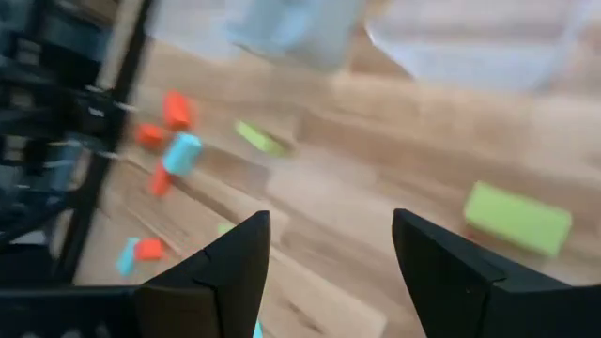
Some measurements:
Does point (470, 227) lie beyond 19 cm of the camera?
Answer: Yes
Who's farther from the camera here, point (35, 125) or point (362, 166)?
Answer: point (35, 125)
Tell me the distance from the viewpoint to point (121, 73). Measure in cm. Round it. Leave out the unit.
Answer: 67
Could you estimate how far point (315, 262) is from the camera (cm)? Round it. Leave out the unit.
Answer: 34
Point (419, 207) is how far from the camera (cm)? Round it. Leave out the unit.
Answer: 29
